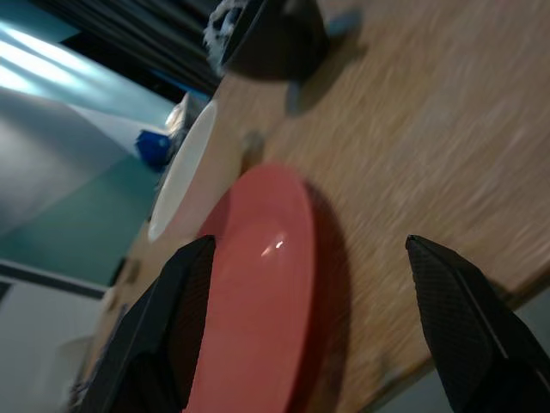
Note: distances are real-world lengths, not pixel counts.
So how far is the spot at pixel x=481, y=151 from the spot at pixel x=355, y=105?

10.3 centimetres

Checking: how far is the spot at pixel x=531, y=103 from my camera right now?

11.4 centimetres

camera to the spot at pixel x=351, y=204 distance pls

17.5 centimetres

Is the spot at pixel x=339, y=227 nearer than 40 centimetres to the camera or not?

Yes

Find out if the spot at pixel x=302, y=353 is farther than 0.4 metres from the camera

No

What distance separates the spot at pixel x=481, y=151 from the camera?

12.2 centimetres

